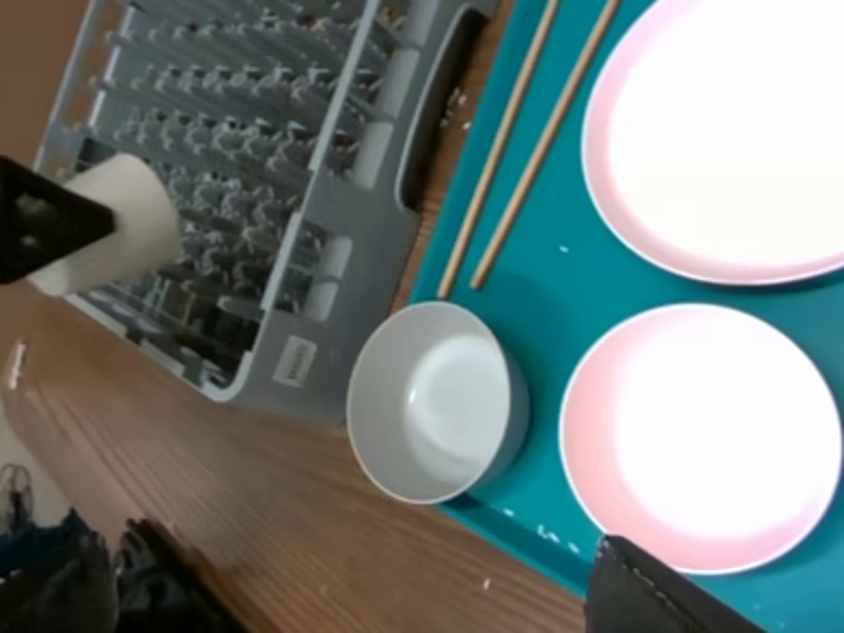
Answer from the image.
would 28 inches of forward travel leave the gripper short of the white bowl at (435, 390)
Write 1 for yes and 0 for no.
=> 0
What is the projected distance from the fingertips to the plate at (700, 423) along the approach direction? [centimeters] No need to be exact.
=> Moving straight along its axis, the tool tip reaches the level of the plate at (700, 423) after 22 centimeters.
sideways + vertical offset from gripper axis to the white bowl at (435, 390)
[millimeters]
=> The sideways and vertical offset from the gripper's axis to the white bowl at (435, 390) is 57 millimeters to the right and 166 millimeters down.
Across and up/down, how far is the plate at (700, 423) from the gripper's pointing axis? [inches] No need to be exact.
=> Aligning the claw with the plate at (700, 423) in the gripper's frame takes 7 inches to the right and 5 inches down.
